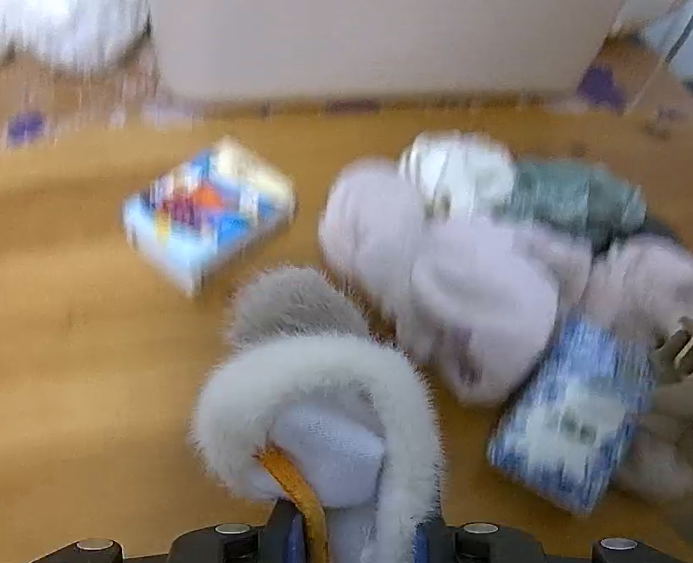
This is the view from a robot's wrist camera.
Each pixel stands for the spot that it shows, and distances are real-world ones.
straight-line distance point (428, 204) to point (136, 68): 21.8 cm
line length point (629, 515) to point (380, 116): 25.0 cm
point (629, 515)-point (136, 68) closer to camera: point (629, 515)
